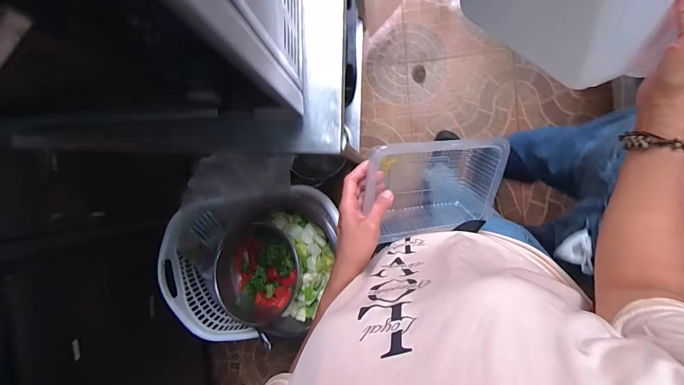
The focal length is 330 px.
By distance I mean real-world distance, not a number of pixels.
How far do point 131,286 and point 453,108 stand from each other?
1215 millimetres

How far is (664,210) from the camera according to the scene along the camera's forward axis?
33.2 centimetres

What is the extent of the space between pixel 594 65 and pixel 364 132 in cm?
97.0

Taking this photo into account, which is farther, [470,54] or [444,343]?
[470,54]

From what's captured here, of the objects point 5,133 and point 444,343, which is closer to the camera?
point 444,343

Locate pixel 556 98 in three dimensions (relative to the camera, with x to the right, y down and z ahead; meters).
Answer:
(0.783, -0.344, 1.208)

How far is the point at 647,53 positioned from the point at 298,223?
0.652 metres

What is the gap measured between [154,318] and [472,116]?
1272mm

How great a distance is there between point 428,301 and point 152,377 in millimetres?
1042

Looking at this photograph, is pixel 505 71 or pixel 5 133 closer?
pixel 5 133

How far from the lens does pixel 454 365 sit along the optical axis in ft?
0.679

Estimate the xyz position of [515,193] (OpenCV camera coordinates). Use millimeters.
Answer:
(646, 2, 1237)

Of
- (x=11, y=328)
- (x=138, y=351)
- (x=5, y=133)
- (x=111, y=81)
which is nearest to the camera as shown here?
(x=111, y=81)

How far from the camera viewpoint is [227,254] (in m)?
0.774

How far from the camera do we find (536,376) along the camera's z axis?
18.4cm

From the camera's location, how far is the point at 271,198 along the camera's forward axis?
757mm

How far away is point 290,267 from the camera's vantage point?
758 millimetres

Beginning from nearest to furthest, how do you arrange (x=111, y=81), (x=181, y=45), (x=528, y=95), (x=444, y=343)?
(x=444, y=343) < (x=181, y=45) < (x=111, y=81) < (x=528, y=95)

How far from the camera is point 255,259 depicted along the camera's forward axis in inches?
30.66

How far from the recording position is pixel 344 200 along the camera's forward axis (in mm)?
415

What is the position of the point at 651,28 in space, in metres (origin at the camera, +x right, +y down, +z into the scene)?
(0.312, -0.165, 0.335)

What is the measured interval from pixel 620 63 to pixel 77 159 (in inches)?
39.59

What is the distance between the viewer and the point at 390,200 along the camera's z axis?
1.345 feet
